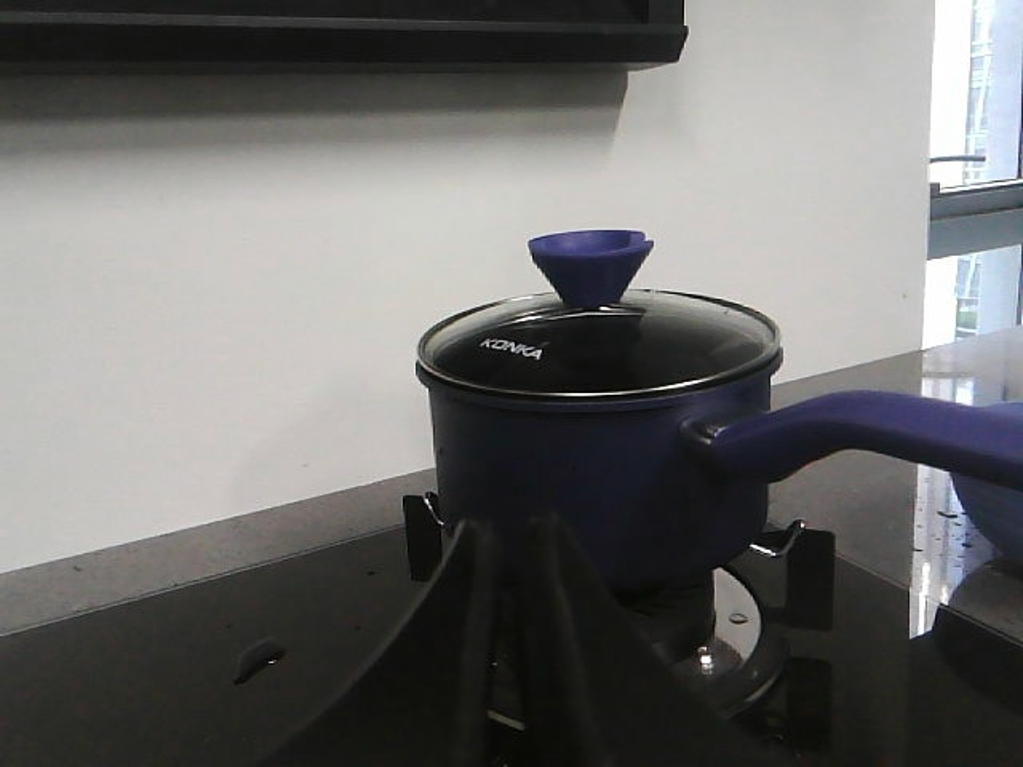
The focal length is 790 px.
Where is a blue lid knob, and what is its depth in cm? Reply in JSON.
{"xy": [592, 267], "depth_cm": 34.2}
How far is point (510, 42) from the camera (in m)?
0.53
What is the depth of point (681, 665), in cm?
33.2
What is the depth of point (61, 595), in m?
0.48
